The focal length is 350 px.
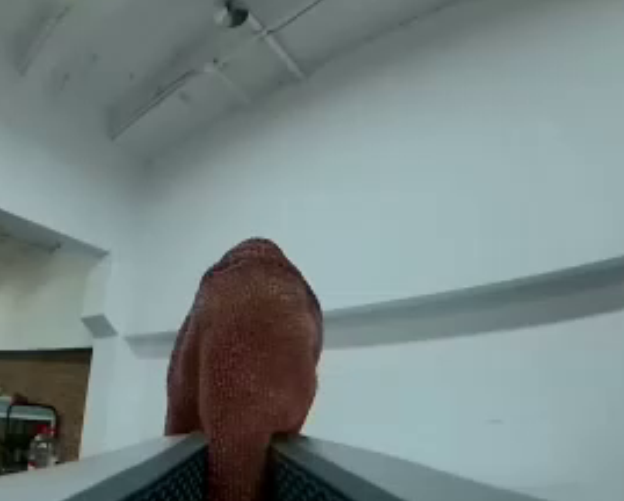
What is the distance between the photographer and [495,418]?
1.118 meters

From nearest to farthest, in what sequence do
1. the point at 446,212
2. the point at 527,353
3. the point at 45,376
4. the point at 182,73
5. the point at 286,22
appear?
the point at 527,353 < the point at 446,212 < the point at 286,22 < the point at 182,73 < the point at 45,376

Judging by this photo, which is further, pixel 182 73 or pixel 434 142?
pixel 182 73

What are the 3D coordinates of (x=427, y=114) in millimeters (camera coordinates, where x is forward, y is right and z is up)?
(1530, 531, 607)

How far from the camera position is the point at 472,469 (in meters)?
1.083

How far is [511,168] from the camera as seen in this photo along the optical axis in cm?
126.6

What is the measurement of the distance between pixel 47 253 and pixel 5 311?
1.514 meters

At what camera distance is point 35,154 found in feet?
6.121

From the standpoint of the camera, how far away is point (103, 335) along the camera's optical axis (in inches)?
86.71

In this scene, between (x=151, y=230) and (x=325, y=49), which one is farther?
(x=151, y=230)

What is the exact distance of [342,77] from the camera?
1.881m

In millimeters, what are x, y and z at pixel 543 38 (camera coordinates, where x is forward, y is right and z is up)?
(1343, 1066, 941)

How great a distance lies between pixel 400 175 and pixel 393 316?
598 mm

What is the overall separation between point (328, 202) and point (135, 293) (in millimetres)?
1509

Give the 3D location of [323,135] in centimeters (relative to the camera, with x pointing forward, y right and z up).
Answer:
(180.5, 6.9, 60.0)

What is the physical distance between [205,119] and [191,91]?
0.851 ft

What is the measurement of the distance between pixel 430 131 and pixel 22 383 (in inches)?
190.05

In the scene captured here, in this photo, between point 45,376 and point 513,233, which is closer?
point 513,233

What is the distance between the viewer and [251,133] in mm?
2124

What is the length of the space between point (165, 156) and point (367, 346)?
7.116 feet

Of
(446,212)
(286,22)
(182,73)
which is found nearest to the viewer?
(446,212)

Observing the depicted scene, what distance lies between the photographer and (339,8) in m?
1.701

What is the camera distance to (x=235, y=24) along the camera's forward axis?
152.7 centimetres
